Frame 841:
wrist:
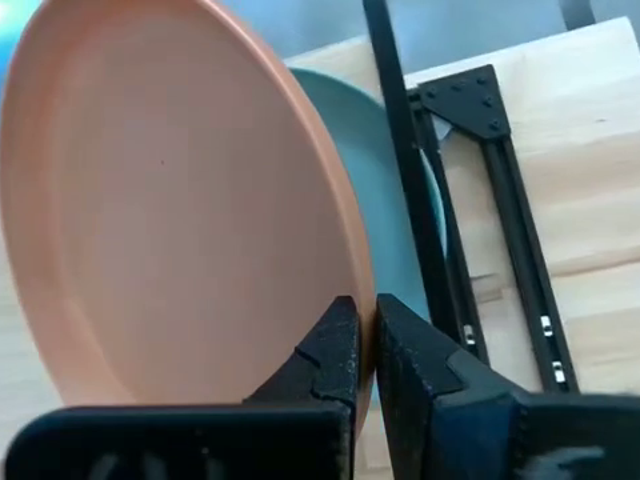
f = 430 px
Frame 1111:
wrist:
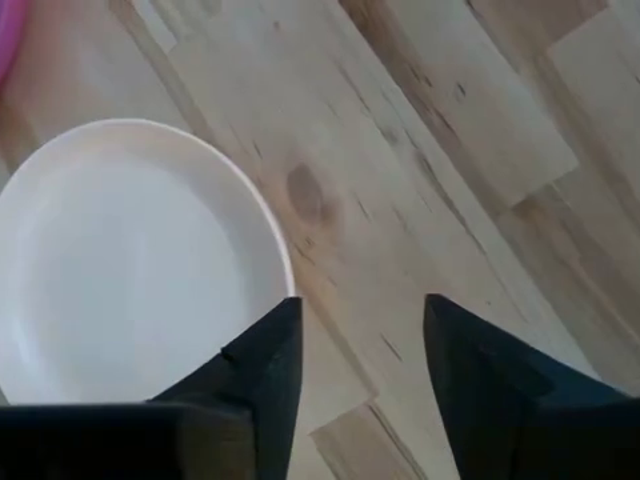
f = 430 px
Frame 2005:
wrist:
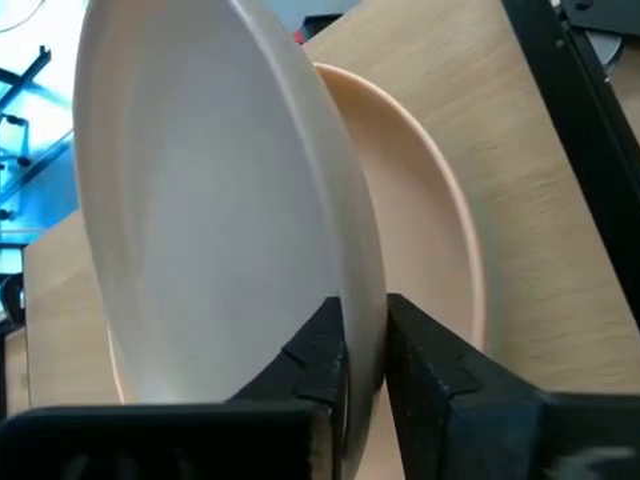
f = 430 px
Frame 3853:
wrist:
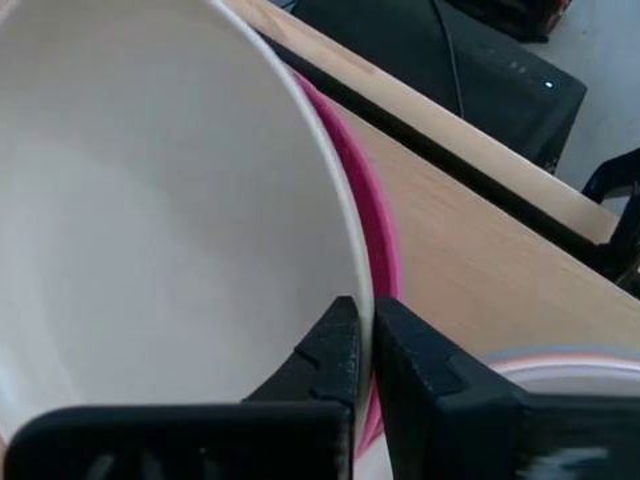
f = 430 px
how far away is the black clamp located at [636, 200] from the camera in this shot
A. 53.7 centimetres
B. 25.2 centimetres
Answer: B.
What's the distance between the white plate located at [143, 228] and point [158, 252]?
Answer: 1.2 centimetres.
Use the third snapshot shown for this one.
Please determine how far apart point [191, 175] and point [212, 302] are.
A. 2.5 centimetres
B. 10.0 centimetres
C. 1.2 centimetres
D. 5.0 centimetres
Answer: D.
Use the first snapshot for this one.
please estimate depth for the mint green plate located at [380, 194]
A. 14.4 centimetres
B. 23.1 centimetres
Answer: B.
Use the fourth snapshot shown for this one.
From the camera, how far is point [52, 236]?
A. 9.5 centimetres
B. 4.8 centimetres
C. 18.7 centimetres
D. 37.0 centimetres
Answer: C.
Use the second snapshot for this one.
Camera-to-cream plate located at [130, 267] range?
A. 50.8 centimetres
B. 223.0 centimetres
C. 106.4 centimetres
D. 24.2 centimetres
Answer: D.
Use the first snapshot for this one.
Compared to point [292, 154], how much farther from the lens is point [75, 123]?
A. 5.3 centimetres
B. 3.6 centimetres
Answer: A.
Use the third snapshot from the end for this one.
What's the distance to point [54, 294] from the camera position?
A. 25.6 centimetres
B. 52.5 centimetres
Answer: A.
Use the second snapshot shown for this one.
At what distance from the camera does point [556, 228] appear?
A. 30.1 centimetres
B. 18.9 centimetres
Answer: B.
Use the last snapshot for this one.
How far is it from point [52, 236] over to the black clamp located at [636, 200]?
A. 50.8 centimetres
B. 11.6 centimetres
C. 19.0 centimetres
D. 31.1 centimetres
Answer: D.
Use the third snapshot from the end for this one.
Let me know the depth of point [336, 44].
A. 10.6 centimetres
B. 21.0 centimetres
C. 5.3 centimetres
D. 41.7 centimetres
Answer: B.
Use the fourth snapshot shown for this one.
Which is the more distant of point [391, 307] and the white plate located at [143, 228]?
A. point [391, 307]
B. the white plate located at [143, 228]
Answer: B.
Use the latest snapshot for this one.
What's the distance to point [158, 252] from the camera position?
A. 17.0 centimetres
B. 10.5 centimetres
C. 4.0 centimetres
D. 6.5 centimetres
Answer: A.
